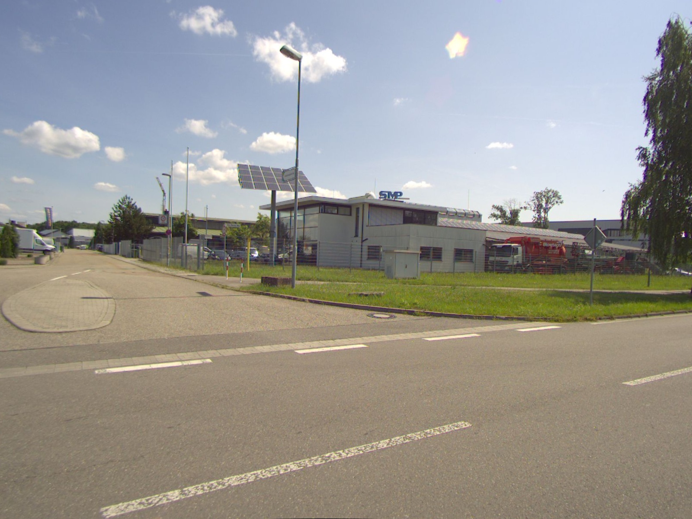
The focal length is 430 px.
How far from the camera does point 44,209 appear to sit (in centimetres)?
6282

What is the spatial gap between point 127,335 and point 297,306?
16.2 feet

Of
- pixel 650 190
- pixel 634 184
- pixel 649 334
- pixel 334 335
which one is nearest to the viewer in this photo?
pixel 334 335

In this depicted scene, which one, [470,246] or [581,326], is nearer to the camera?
[581,326]

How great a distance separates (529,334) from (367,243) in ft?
113

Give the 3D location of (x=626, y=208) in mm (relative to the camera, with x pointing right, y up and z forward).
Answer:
(17195, 3002, 26974)

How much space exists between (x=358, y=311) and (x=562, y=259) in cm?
4161

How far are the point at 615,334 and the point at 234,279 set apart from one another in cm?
1399

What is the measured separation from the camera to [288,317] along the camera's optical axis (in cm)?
1006

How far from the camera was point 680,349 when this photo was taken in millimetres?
8137

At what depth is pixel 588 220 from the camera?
14600 millimetres

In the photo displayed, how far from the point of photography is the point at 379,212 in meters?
44.8

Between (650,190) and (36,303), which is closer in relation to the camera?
(36,303)

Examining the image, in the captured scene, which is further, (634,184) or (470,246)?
(470,246)

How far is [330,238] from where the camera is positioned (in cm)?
4458

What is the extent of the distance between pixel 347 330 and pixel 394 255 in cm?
1737

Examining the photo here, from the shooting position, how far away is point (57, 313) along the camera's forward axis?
901cm

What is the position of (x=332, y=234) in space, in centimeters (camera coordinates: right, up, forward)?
(-143, 254, 4479)

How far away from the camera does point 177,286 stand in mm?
15011

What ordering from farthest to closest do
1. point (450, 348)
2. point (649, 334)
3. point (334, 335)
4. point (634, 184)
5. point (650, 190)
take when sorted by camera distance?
point (634, 184) > point (650, 190) > point (649, 334) > point (334, 335) > point (450, 348)

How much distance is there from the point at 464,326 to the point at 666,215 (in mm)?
20161

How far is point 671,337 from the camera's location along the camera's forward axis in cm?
948

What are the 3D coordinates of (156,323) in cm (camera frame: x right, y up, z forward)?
(-399, -129, 877)
